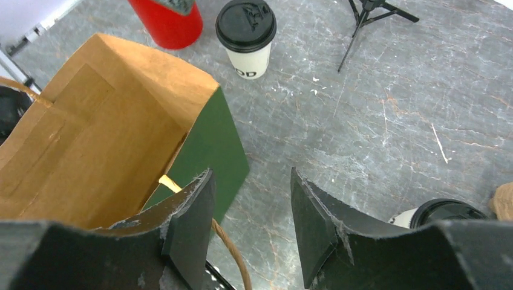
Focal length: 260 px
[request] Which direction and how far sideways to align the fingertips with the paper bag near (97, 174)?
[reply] left by 0.152 m
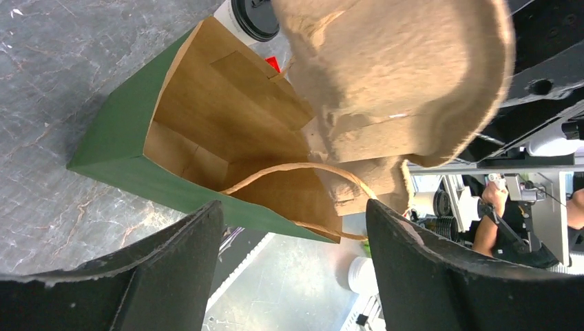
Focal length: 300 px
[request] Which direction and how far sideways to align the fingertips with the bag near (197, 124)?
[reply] left by 0.128 m
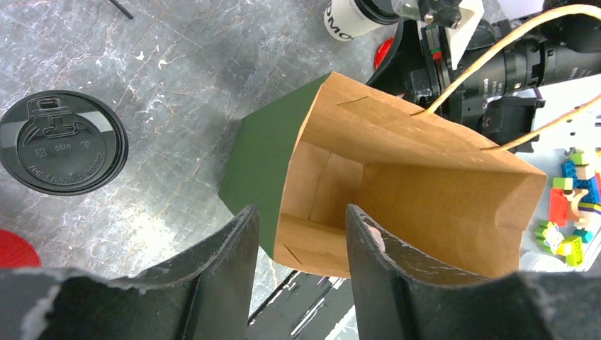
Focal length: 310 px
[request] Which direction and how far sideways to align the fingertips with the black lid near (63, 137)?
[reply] left by 0.198 m
